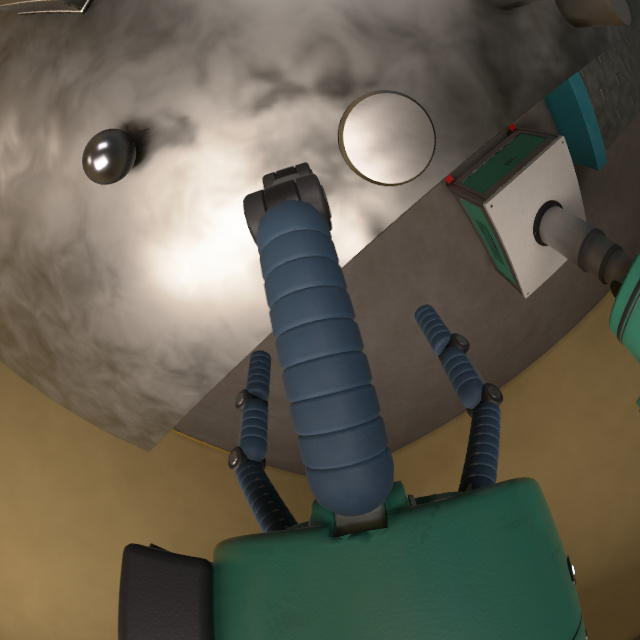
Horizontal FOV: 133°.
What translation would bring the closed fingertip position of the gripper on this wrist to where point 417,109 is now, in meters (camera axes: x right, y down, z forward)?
(0.068, -0.143, -0.017)

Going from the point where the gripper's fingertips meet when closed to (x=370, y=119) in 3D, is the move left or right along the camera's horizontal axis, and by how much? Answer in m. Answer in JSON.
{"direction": "right", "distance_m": 0.031}

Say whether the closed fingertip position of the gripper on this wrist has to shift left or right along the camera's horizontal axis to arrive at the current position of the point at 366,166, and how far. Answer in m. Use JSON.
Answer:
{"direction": "right", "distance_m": 0.029}

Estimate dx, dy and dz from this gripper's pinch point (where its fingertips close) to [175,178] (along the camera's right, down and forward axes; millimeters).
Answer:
(-122, -98, 6)

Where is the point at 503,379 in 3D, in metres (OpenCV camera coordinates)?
(1.544, 0.501, 1.938)

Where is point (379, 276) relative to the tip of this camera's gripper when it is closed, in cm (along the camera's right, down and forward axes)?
(26.8, -18.4, 106.6)

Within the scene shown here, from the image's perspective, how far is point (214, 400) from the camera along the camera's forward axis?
169.4cm

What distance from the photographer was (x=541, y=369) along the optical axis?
1.779m

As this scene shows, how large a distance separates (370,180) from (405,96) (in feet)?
0.249

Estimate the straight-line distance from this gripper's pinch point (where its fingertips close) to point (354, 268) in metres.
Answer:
1.062

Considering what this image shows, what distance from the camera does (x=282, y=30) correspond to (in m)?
0.119

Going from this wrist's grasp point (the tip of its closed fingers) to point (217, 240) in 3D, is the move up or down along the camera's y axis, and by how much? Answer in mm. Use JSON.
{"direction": "up", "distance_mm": 52}

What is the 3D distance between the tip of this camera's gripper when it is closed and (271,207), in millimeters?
122

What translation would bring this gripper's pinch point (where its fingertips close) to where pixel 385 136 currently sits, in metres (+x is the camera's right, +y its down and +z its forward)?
(0.043, -0.122, -0.003)

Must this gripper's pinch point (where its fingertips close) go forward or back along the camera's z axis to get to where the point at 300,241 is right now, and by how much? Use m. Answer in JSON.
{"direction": "back", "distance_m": 0.127}

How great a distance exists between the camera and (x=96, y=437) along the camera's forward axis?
137.1cm

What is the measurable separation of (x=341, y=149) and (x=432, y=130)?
76 mm

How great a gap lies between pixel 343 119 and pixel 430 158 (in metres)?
0.076

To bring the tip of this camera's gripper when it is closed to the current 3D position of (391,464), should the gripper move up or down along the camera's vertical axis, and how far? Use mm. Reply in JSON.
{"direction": "down", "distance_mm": 41}

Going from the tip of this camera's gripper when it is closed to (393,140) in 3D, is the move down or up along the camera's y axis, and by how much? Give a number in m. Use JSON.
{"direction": "up", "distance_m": 0.120}
